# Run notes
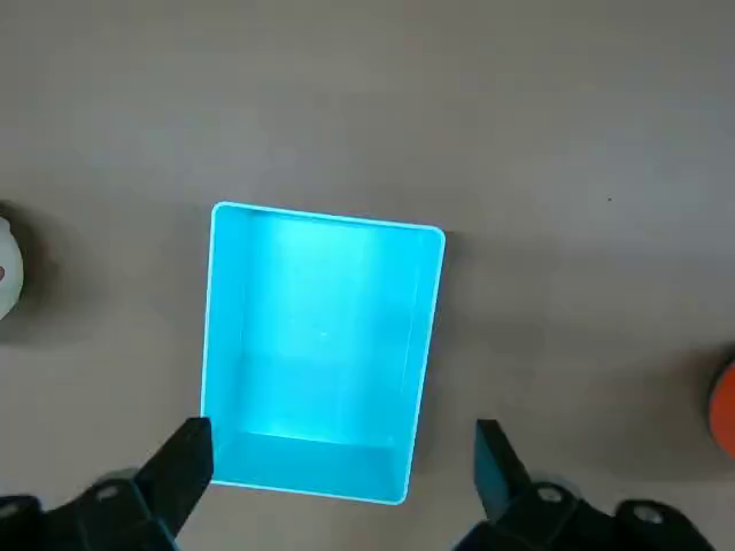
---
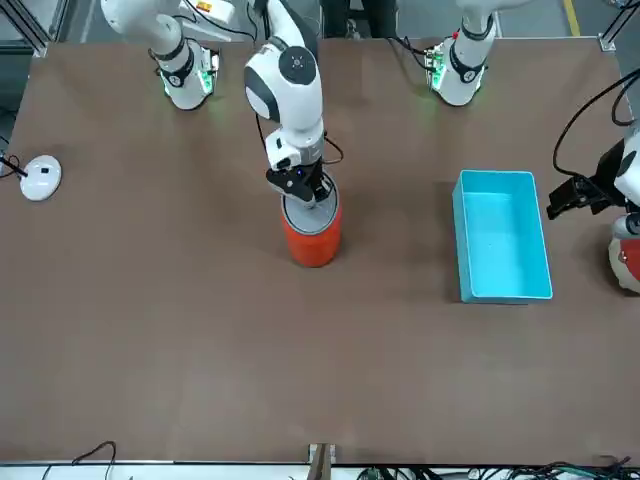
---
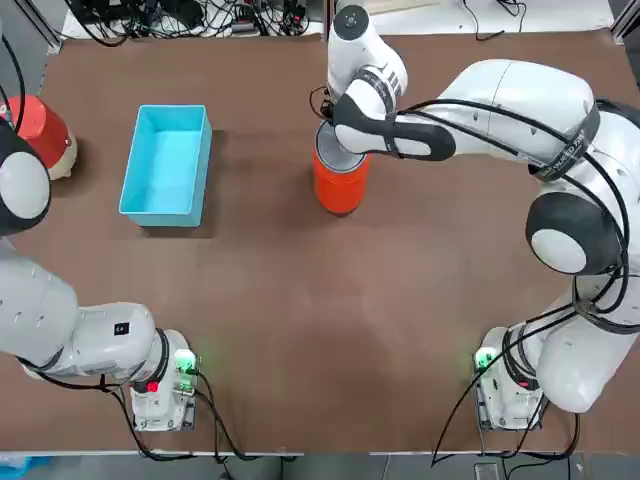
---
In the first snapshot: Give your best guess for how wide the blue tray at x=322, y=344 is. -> about 24.2 cm
